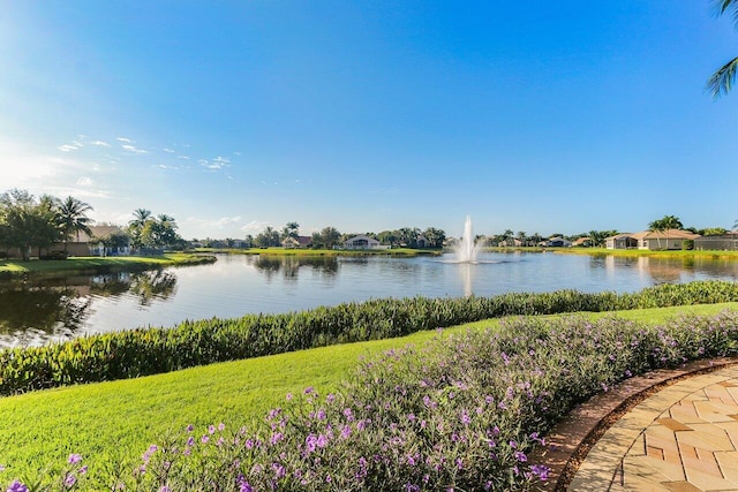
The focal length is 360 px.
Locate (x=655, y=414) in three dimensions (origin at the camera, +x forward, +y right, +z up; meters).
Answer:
(3.43, 2.76, -1.62)

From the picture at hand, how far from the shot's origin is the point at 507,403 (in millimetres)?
2811

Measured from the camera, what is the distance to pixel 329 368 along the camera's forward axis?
5262 millimetres

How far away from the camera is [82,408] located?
13.3 ft

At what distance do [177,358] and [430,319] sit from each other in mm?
5856

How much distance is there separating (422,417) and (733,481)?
2.22 metres

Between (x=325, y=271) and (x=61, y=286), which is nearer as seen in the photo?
(x=61, y=286)

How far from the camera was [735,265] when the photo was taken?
34938 mm

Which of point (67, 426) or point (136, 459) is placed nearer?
point (136, 459)

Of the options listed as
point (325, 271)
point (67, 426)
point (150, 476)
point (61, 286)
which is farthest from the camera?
point (325, 271)

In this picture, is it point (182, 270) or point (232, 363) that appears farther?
point (182, 270)

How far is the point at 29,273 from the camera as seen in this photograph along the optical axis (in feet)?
95.7

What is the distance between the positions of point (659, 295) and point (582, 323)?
979 centimetres

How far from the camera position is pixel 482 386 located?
3.25 meters

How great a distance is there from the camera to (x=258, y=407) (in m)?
3.83

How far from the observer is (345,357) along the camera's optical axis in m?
5.76

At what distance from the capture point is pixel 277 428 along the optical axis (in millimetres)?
2518

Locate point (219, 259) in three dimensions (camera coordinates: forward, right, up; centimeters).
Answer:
(5906, -2479, -230)

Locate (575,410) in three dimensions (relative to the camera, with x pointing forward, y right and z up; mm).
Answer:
(3428, 1994, -1589)

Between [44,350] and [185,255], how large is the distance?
68116 mm

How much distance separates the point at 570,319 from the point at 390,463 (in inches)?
187

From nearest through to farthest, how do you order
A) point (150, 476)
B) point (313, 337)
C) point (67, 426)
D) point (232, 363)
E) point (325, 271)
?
point (150, 476)
point (67, 426)
point (232, 363)
point (313, 337)
point (325, 271)

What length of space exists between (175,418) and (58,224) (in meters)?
53.0
